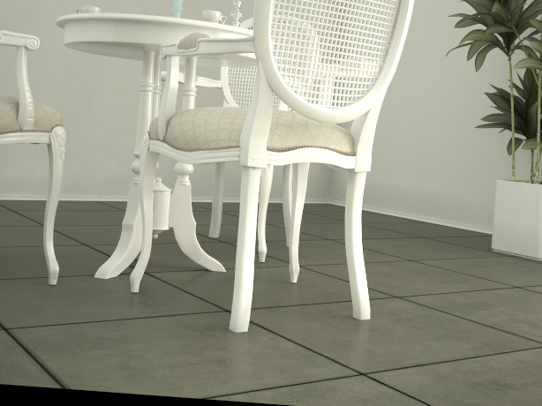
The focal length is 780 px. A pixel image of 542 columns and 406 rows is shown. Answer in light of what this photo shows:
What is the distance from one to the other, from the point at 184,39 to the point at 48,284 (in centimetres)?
88

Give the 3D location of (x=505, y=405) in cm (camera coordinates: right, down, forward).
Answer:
(46, 40, 152)

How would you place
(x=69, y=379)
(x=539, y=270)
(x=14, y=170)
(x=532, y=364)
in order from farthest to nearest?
(x=14, y=170) > (x=539, y=270) > (x=532, y=364) > (x=69, y=379)

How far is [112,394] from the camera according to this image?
179cm

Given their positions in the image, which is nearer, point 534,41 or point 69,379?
point 69,379

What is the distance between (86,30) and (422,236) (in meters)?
2.38

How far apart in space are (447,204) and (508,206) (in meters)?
1.18

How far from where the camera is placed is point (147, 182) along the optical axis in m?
2.33

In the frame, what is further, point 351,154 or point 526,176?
point 526,176

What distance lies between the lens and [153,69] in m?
2.65

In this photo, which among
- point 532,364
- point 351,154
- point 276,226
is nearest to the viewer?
point 532,364

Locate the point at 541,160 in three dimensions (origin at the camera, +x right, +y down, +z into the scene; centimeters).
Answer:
(151, -24, 425)

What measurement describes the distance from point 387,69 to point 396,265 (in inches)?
49.6

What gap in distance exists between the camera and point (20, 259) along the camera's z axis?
2.83 meters

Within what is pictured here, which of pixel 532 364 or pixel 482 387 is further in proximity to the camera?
pixel 532 364

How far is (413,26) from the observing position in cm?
517

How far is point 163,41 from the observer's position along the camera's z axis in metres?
2.38

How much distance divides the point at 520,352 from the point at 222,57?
1374 mm

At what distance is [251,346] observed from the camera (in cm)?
186

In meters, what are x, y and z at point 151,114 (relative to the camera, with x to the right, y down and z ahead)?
(-0.40, -0.30, 2.66)

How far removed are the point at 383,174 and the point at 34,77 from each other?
93.2 inches

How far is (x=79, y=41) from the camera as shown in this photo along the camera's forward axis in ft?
8.14

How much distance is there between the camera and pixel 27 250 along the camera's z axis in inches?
119
